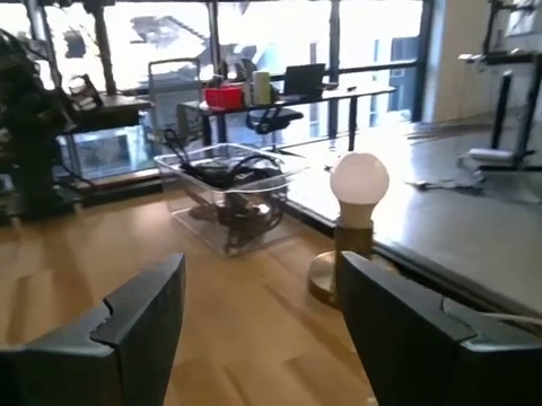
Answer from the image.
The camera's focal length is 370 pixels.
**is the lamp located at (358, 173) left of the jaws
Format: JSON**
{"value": false}

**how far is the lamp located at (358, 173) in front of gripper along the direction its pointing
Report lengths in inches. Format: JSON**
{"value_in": 9.4}

